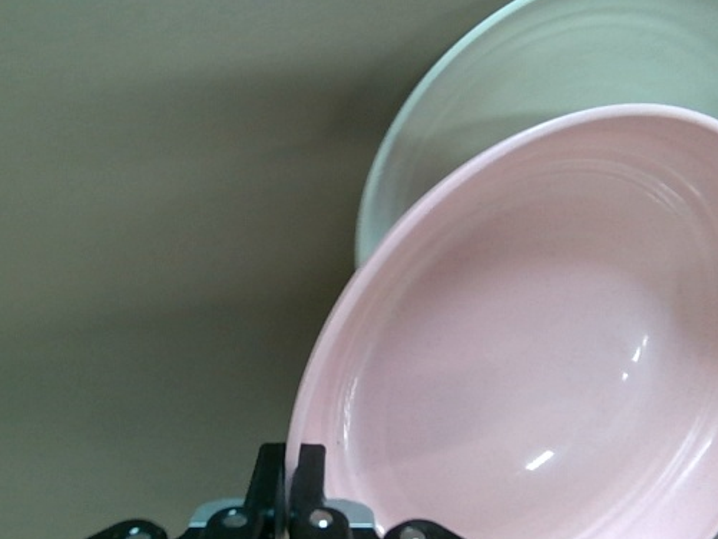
Q1. Is the point at (x=556, y=518) nearer the camera than the point at (x=473, y=247) is? Yes or no?
A1. No.

